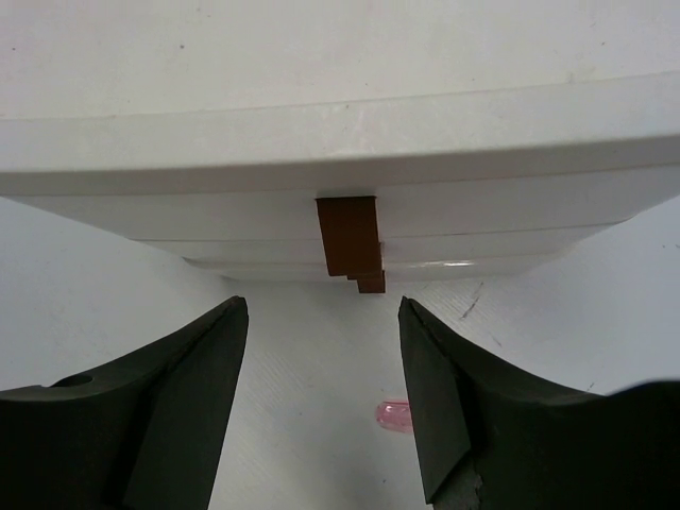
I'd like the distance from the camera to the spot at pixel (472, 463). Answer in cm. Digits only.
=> 7.1
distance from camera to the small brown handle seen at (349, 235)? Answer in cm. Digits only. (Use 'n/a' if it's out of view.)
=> 14.3
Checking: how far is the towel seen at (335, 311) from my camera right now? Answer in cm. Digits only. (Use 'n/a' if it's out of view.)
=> n/a
